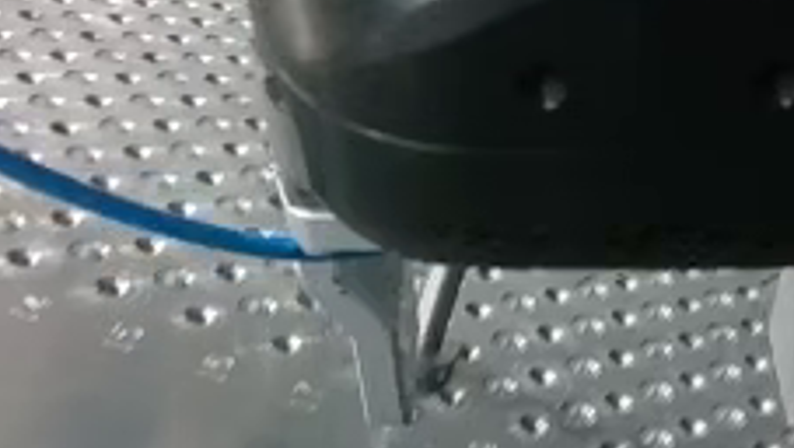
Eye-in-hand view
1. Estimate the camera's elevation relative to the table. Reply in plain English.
The camera is at 15.0 cm.
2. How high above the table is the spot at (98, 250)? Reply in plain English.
It's 0.0 cm up.
